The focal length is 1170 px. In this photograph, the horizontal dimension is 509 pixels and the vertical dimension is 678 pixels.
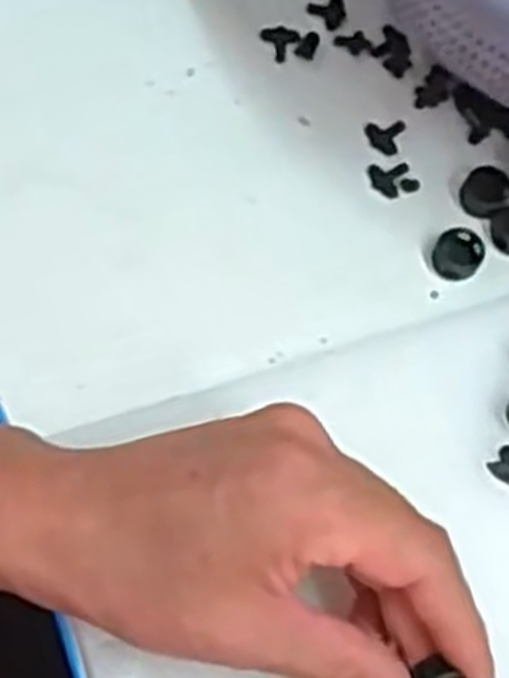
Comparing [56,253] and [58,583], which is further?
[56,253]

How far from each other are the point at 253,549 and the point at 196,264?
141 mm

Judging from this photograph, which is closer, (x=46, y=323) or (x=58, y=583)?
(x=58, y=583)

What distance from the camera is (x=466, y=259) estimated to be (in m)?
0.424

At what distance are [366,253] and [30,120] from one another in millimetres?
135

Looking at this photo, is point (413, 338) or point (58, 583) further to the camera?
point (413, 338)

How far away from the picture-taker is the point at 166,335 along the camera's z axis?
408 millimetres

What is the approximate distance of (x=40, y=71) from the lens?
1.451ft

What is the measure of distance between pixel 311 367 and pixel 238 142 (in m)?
0.095

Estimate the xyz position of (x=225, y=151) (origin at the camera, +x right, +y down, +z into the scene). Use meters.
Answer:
(-0.011, -0.070, 0.441)

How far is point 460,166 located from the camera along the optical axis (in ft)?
1.446

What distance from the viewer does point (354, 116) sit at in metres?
0.447

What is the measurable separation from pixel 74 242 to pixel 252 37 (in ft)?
0.352

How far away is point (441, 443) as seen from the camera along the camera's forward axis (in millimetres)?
394

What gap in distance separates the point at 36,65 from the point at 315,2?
111 mm

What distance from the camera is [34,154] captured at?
433 millimetres

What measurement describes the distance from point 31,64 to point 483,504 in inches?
9.06

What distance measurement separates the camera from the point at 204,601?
0.316 meters

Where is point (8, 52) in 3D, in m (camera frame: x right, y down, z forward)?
(-0.094, -0.108, 0.442)

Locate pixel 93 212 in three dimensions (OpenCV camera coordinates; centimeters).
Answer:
(-5.9, -4.6, 42.6)

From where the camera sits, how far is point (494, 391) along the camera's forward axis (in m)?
0.402
